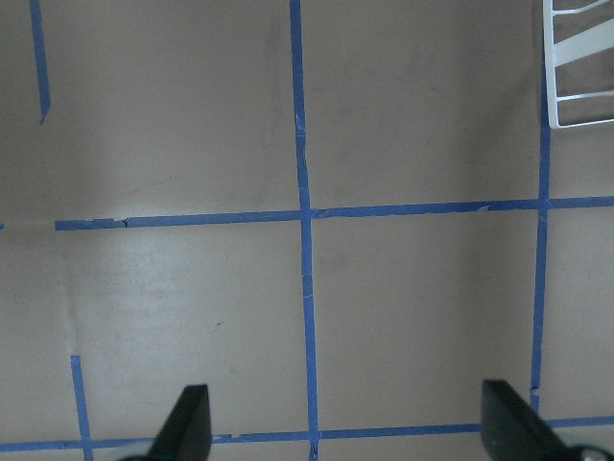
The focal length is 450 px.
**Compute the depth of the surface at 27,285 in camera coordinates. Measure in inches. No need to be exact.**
18

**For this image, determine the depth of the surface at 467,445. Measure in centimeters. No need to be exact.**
48

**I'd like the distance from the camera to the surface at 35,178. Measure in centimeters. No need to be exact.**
44

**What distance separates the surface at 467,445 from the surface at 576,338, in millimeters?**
162

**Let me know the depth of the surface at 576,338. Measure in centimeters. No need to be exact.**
47

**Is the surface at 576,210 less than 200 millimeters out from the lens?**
no

